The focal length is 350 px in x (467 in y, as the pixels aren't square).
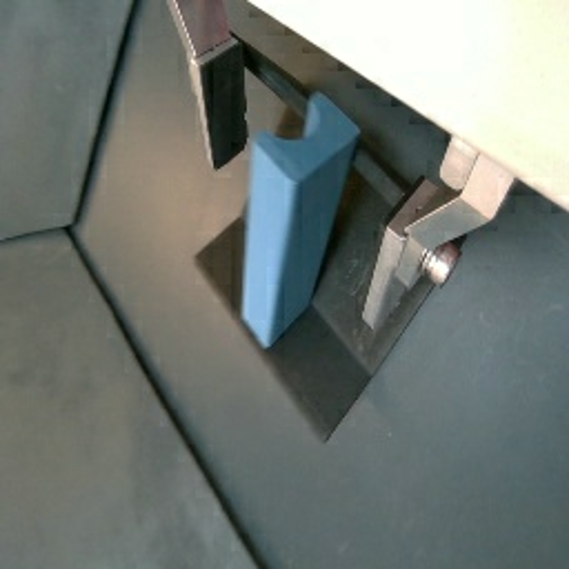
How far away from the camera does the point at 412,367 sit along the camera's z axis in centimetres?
19.7

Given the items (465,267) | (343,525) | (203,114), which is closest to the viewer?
(203,114)

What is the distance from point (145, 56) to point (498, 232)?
0.28m

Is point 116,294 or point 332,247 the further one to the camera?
point 116,294

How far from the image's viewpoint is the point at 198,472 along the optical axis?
28.1cm

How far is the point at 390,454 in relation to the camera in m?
0.21

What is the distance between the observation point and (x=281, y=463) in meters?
0.25

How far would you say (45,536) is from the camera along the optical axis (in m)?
0.27

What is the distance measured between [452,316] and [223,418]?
17.9cm

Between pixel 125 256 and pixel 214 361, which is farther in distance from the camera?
pixel 125 256

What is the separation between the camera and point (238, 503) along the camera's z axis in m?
0.28

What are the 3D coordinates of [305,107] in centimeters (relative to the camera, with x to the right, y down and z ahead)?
(1.2, -5.9, 15.5)

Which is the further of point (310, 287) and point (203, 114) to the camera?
point (310, 287)

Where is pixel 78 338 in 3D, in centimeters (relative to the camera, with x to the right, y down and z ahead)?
(-18.8, 3.9, 32.4)

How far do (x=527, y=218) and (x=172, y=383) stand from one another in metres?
0.27

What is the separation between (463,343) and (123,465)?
263mm

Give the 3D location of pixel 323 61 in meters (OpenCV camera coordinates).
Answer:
(0.027, -0.102, 0.209)

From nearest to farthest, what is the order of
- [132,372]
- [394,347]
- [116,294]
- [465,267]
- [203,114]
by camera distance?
1. [203,114]
2. [465,267]
3. [394,347]
4. [132,372]
5. [116,294]

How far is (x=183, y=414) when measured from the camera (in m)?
0.30

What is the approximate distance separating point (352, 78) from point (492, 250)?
104 mm

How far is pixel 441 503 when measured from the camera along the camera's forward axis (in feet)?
0.64

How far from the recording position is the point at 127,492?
0.907 ft

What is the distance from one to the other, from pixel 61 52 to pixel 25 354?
0.21m
